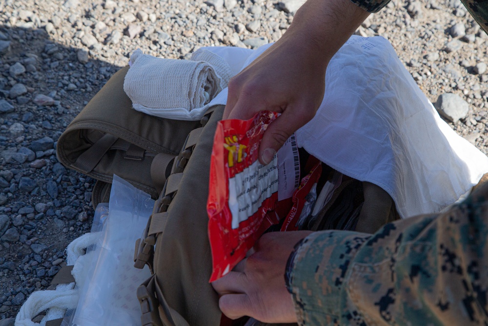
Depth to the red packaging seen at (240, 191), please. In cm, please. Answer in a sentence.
The red packaging seen at (240, 191) sits about 55.3 centimetres away.
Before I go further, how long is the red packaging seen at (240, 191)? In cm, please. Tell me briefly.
About 15.7 centimetres.
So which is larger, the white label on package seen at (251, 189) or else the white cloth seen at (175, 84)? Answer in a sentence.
The white cloth is physically larger.
